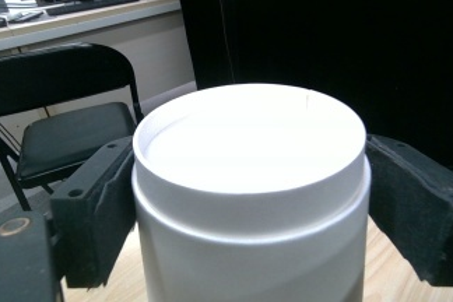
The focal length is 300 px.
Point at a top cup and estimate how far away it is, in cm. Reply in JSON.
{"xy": [250, 197], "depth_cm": 6.0}
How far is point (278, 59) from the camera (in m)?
1.241
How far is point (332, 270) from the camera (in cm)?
6.9
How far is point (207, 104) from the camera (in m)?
0.114
